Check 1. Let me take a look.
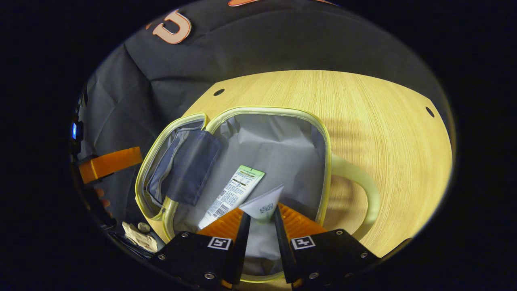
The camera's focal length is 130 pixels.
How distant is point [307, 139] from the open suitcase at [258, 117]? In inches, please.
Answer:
3.7 inches
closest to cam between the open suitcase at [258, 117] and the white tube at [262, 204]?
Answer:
The white tube
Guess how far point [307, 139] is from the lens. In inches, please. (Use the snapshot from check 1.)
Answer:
8.1 inches
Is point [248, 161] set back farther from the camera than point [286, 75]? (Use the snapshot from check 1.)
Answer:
No
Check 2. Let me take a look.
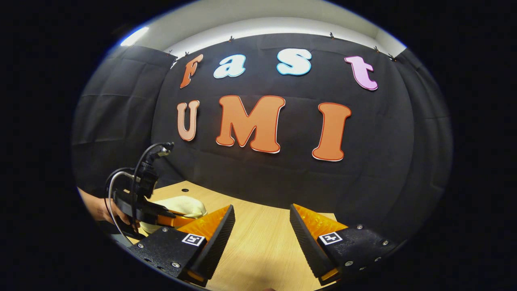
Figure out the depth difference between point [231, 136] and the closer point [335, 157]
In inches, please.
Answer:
5.8 inches
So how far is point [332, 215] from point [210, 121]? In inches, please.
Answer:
36.9 inches
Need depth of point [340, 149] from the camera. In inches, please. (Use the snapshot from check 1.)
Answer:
8.0 inches
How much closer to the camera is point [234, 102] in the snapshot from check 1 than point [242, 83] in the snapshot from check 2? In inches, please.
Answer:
8.6 inches
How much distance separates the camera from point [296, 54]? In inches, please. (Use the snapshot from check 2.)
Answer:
19.3 inches
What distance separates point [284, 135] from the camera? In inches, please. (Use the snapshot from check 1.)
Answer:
8.8 inches
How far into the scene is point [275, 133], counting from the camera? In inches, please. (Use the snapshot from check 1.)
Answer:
9.0 inches
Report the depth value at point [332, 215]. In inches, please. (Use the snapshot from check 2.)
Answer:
22.0 inches
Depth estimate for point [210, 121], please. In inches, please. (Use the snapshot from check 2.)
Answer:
27.5 inches
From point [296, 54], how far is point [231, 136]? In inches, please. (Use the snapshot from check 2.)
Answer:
24.4 inches
